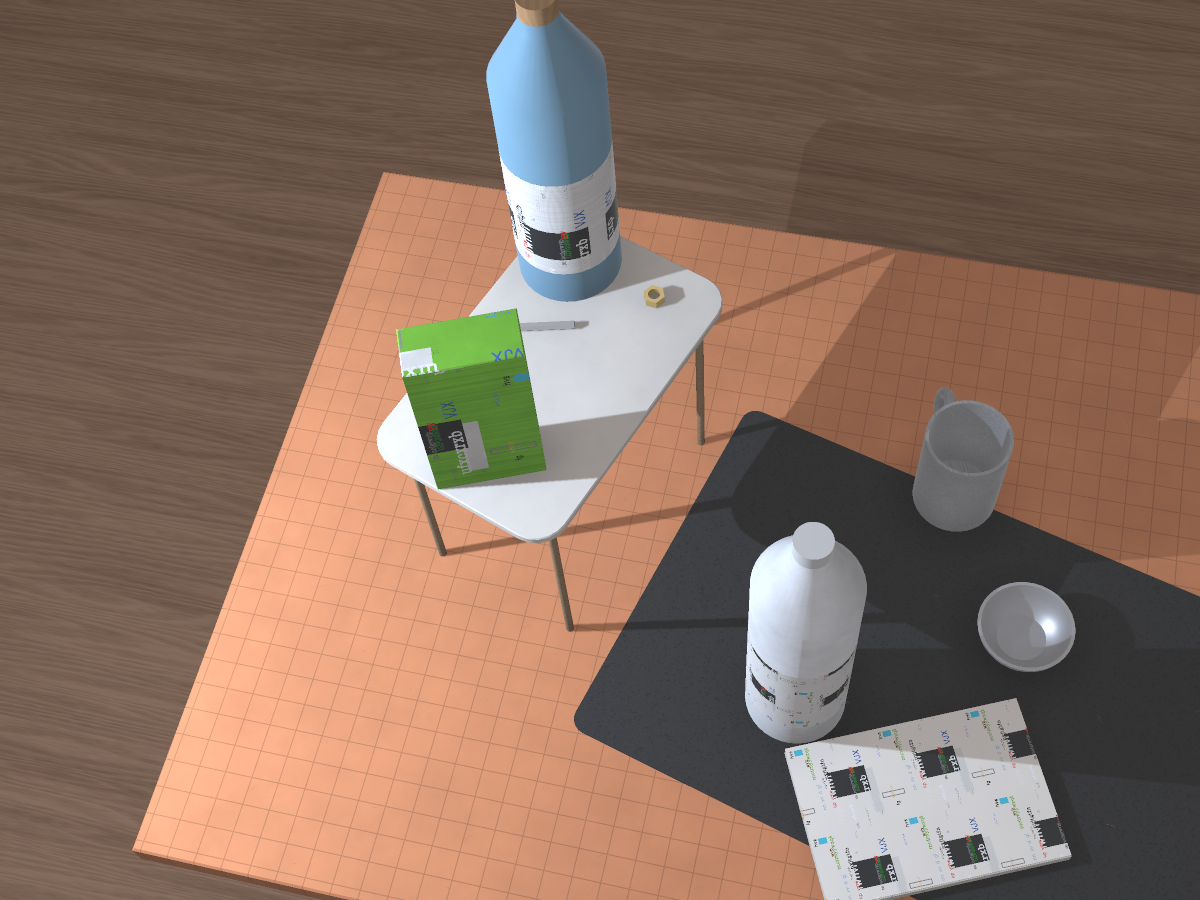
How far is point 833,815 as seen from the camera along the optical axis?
54.28 inches

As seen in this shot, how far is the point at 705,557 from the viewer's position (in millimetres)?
1513

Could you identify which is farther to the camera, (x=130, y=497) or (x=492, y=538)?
(x=130, y=497)

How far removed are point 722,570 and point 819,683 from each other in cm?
22.7

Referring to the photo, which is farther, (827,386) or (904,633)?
(827,386)

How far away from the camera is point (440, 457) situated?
1.259m

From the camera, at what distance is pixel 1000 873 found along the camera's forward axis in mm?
1352

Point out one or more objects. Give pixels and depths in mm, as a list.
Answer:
- nut (654, 291): 1376 mm
- box (472, 397): 1192 mm

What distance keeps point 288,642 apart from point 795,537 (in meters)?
0.546

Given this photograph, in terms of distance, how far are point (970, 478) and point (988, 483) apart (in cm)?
2.4

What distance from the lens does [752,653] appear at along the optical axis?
51.77 inches

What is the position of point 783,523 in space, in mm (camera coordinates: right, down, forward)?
(170, 68, 1525)

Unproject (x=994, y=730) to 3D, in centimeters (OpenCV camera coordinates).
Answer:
(33.8, 24.0, 140.6)

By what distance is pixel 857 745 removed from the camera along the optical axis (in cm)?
140.7

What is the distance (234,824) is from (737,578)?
494 millimetres

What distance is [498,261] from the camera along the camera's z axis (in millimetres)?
1692

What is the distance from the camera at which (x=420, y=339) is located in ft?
3.832
